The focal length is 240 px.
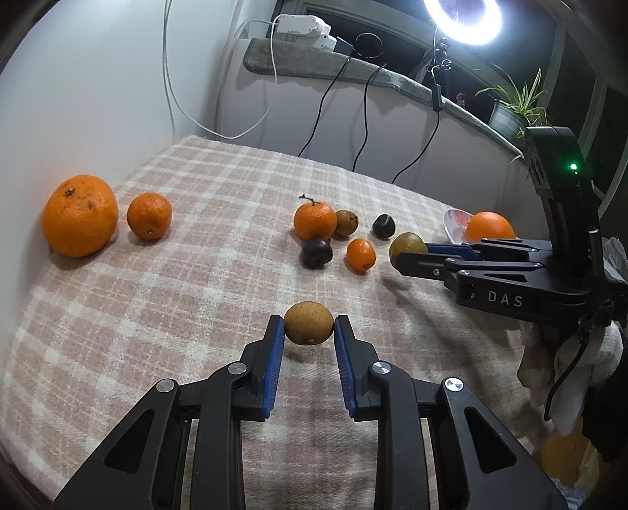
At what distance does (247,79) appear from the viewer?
388 millimetres

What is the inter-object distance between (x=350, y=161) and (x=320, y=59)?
25.0cm

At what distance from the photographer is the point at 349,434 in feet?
0.34

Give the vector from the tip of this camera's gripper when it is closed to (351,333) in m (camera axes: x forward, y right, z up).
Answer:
(-0.028, 0.019, 0.002)

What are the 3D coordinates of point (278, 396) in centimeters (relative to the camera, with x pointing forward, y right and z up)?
(11.3, -1.6, -7.2)

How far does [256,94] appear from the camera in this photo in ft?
1.36

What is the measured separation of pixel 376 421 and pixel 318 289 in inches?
3.94

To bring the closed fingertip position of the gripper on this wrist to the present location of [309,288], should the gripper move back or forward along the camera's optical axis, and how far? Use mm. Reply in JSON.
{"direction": "forward", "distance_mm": 43}

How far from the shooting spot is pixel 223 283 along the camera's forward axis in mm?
155

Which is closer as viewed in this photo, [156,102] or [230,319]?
[230,319]

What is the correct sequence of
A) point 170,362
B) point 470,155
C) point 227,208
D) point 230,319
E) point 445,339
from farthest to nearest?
1. point 470,155
2. point 227,208
3. point 445,339
4. point 230,319
5. point 170,362

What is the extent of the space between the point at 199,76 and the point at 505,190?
2.695 feet

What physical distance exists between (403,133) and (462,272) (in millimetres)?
477

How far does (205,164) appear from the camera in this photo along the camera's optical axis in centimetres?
26.8

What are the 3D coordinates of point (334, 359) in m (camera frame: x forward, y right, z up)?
(0.137, 0.015, -0.060)

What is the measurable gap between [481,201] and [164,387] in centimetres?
77.5

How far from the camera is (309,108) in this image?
1.446ft

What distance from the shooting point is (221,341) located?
127mm

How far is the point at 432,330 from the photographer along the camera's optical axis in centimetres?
17.1

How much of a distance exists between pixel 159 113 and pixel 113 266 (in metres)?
0.24

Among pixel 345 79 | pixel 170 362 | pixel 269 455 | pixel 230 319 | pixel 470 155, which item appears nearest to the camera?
pixel 269 455

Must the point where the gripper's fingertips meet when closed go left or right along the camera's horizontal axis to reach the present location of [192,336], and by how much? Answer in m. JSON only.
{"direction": "left", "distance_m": 0.068}

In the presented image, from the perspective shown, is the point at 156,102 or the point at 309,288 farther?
the point at 156,102

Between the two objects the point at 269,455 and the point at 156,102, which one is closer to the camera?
the point at 269,455

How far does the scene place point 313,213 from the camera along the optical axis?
0.20 meters

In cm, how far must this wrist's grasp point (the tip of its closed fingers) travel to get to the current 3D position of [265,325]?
3.0

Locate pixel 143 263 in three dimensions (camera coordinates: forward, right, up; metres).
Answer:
(0.146, -0.121, -0.002)
